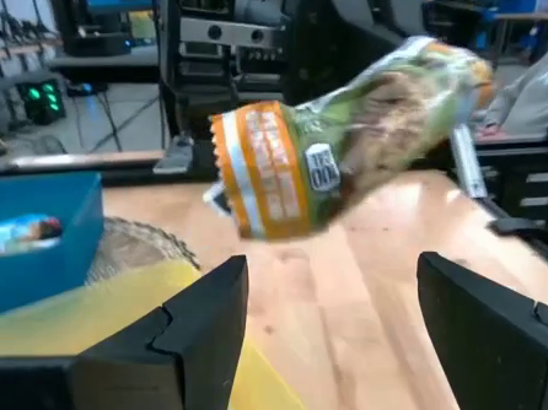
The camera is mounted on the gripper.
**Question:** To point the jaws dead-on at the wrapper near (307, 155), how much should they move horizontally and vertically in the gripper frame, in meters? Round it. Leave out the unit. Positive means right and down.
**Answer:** [-0.01, -0.03]

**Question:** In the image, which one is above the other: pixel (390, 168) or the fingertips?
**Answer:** pixel (390, 168)

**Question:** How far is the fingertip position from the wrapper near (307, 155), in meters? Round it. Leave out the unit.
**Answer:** 0.03

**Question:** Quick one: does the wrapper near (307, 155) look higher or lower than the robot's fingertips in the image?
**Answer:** higher

